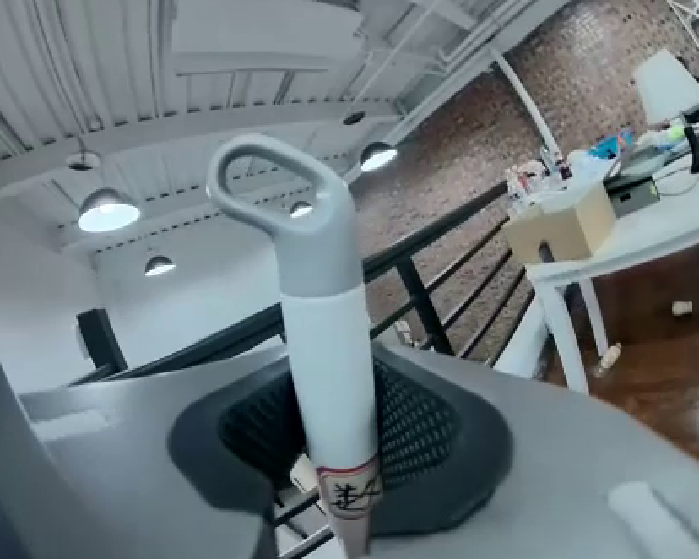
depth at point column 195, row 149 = 2.8 m
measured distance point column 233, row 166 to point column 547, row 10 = 5.1 m
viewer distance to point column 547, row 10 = 1.5 m
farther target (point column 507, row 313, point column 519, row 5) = Point column 507, row 313
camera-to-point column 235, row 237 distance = 5.9 m
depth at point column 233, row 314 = 5.7 m
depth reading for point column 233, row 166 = 3.8 m
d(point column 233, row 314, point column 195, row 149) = 3.9 m
